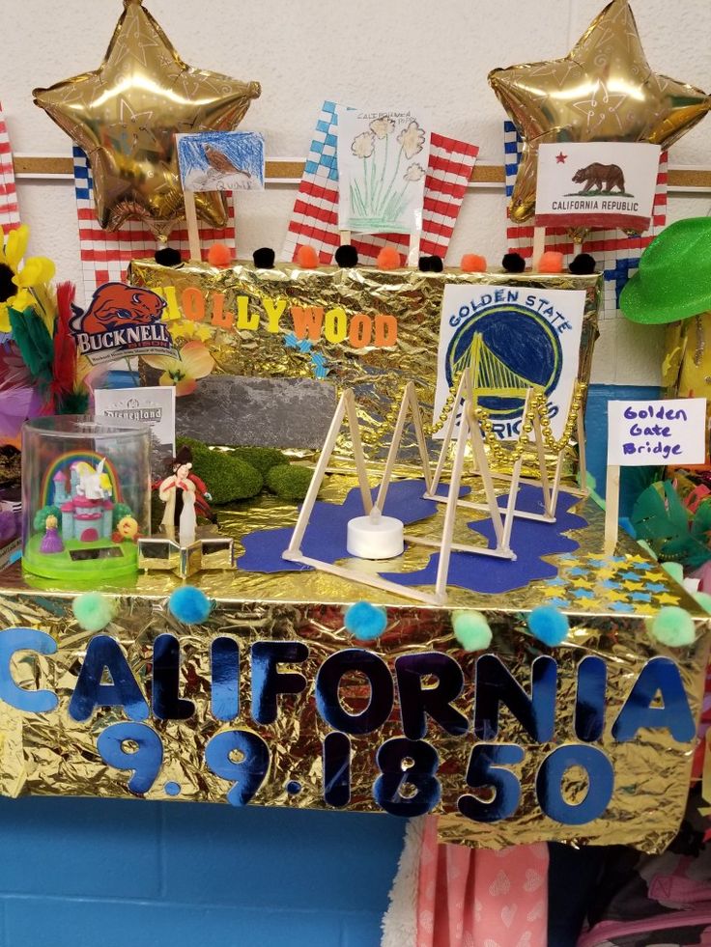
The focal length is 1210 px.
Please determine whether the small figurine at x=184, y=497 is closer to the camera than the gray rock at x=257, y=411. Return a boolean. True
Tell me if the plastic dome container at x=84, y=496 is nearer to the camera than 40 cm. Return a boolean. False
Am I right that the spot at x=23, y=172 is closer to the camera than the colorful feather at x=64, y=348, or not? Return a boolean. False
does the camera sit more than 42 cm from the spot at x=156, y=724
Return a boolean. True
